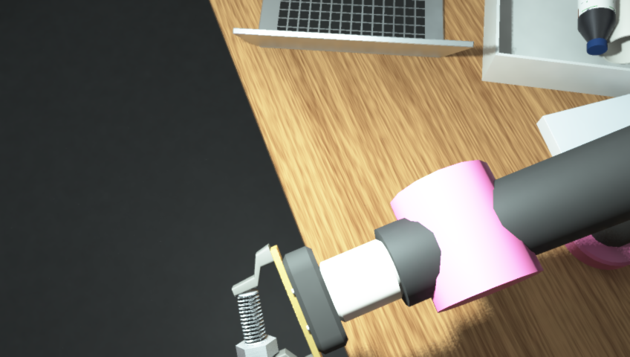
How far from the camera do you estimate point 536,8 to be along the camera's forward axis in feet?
3.101

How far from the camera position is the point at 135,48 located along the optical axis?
1881 mm

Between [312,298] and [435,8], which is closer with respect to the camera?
[312,298]

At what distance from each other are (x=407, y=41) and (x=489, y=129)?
0.809ft

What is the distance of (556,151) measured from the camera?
0.820m

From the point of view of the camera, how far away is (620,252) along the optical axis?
742 mm

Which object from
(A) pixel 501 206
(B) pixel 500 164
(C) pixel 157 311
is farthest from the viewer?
(C) pixel 157 311

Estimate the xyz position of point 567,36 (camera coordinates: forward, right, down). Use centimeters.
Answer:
(92.1, 45.1, -25.3)

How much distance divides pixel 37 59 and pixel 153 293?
0.987 metres

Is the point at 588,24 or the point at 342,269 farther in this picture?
the point at 588,24

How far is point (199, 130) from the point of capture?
175.3 centimetres

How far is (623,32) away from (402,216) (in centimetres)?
62.8

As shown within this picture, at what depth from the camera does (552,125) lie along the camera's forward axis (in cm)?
82.7

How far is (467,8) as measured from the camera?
0.950 m

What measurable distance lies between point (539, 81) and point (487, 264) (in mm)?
571

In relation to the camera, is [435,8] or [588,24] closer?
[588,24]

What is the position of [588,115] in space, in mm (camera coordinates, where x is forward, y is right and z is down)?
(833, 441, -101)

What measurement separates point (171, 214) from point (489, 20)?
1131 millimetres

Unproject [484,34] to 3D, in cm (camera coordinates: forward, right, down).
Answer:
(92.5, 30.3, -25.8)

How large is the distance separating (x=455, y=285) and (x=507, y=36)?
0.652 metres

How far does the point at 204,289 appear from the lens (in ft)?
5.092

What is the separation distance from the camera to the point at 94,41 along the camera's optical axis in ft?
6.216

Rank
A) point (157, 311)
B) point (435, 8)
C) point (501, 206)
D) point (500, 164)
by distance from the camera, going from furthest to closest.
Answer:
point (157, 311) > point (435, 8) > point (500, 164) > point (501, 206)
